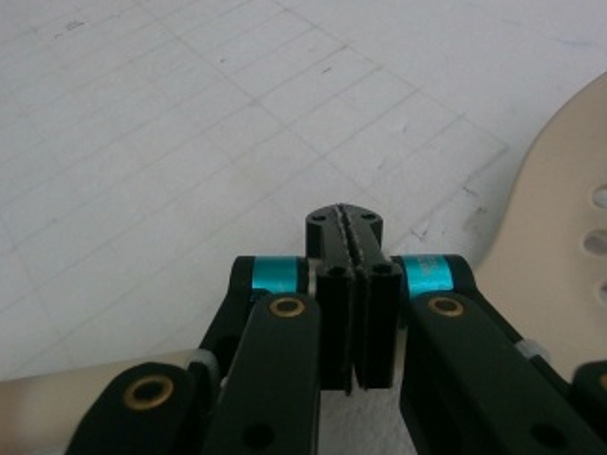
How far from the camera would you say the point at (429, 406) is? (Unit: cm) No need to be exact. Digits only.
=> 6
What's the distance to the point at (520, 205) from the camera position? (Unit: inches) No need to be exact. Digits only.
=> 4
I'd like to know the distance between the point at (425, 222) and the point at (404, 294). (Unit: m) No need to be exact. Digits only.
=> 0.05
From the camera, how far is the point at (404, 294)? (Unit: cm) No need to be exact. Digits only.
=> 7
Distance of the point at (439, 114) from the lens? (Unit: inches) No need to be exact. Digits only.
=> 6
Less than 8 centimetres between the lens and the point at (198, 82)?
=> No
